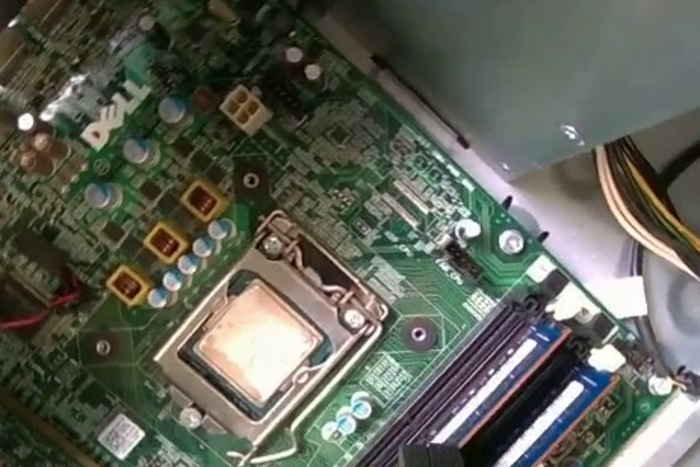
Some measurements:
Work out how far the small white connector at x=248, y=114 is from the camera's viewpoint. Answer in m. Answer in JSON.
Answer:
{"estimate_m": 0.182}
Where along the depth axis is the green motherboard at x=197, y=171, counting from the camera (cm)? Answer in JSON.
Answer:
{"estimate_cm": 19.4}
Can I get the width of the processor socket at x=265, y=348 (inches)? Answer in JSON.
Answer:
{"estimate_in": 2.7}
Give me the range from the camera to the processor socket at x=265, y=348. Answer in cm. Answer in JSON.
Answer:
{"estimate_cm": 19.6}
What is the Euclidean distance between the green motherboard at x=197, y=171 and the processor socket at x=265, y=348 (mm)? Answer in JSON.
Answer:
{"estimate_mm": 62}
